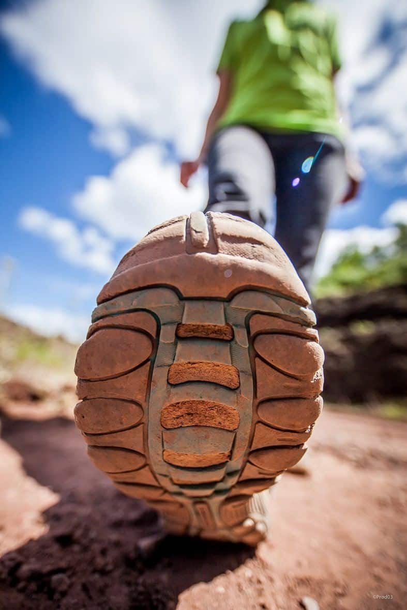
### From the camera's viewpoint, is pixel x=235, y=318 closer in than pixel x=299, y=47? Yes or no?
Yes.

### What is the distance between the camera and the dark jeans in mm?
1141mm.

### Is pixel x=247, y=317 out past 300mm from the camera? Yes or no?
Yes.

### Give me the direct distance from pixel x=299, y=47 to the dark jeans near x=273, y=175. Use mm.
427mm.

